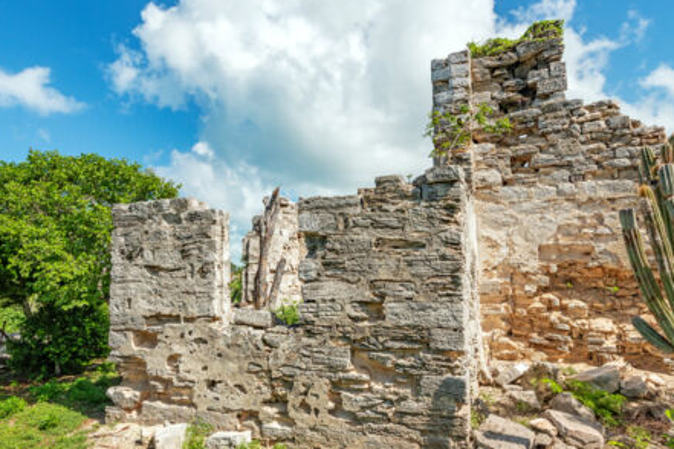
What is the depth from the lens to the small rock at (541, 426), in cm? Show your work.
Edges: (528, 421), (558, 430)
Physical size across the view ≈ 33.7 cm
Size in pixels = √((558 - 528)² + (430 - 421)²) = 31 px
Focal length ≈ 380 px
Distance from the camera = focal length · physical size / size in pixels = 380 · 33.7 / 31 = 413.1 cm
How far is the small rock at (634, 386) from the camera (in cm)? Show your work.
Edges: (619, 390), (649, 390)
Physical size across the view ≈ 36.5 cm
Size in pixels = 649 - 619 = 30 px
Distance from the camera = focal length · physical size / size in pixels = 380 · 36.5 / 30 = 462.3 cm
